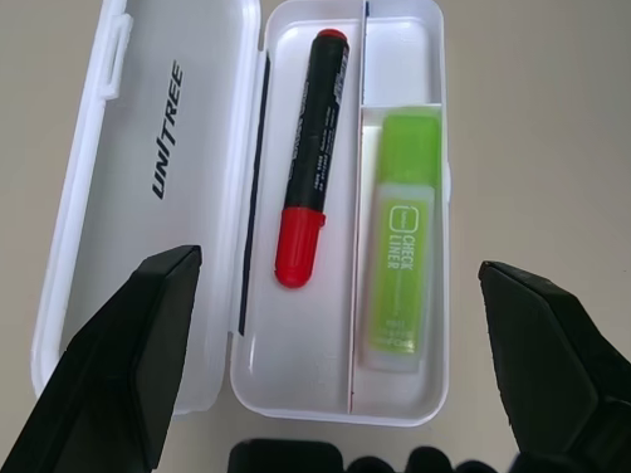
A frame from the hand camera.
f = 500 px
What is the true 3D distance from the spot at (156,164) to the spot at (566,48)?
1) 2.041 meters 2) 0.423 meters 3) 0.192 meters 4) 0.929 meters
Answer: 3) 0.192 meters
I'm trying to figure out how much farther back the spot at (609,101) is than the spot at (365,435). Any idea?
1) 0.014 meters 2) 0.030 meters
Answer: 2) 0.030 meters
From this vantage point, how far off is the spot at (444,418)?
1) 0.113 meters 2) 0.191 meters 3) 0.320 meters
Answer: 2) 0.191 meters
How far from the spot at (204,162) is the spot at (390,105)?
1) 0.131 meters 2) 0.090 meters 3) 0.190 meters
Answer: 2) 0.090 meters
Estimate the distance from the camera to the spot at (390,105).
1) 0.690 meters 2) 0.399 meters 3) 0.133 meters 4) 0.230 meters
Answer: 4) 0.230 meters
distance camera the spot at (204,162)
1) 0.202 meters 2) 0.111 meters
Answer: 1) 0.202 meters
